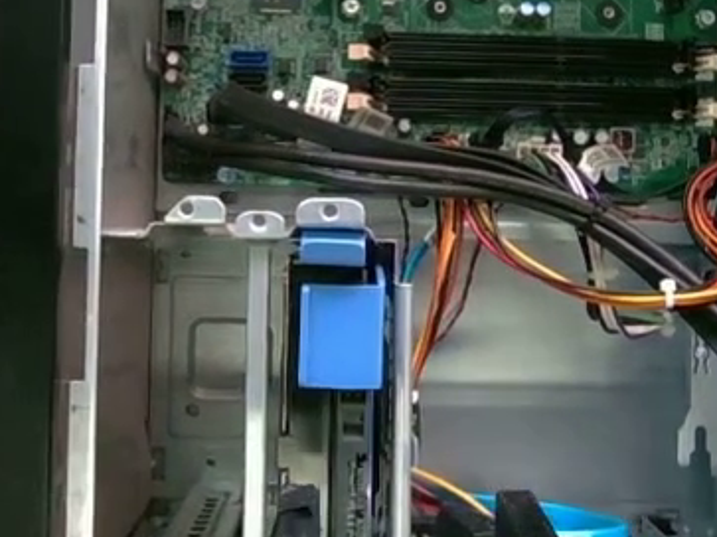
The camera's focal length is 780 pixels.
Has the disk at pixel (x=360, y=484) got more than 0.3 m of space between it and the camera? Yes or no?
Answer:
No.
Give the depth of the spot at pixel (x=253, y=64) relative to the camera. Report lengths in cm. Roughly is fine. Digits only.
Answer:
33
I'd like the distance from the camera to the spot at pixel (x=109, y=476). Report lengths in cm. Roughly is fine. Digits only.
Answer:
28
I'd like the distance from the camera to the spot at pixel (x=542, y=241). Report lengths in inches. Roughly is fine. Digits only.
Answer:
14
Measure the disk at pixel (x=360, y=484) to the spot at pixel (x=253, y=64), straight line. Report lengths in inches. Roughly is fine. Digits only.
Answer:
8
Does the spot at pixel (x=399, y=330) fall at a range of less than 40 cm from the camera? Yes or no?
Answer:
Yes.
